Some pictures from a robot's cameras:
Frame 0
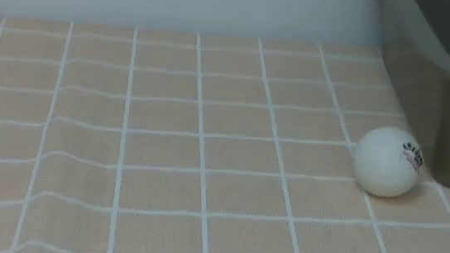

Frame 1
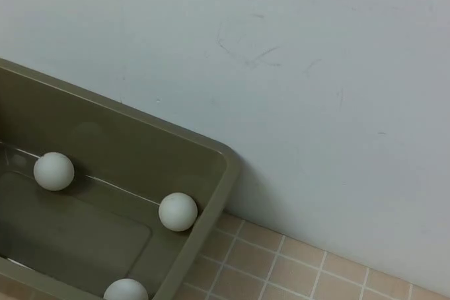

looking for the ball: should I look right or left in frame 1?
left
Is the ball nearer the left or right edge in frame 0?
right
